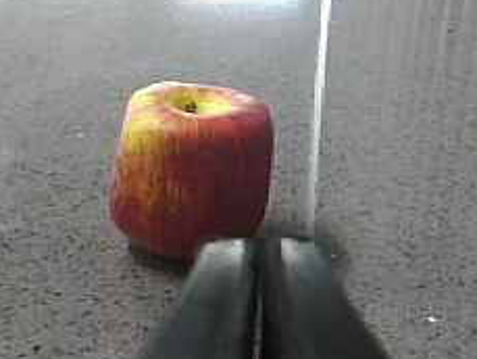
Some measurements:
The apple seen at column 192, row 170 less wide than 10 cm? Return a boolean.
true
Could you estimate how far the apple seen at column 192, row 170 is from the camera? (in centimeters)
~39.6 cm
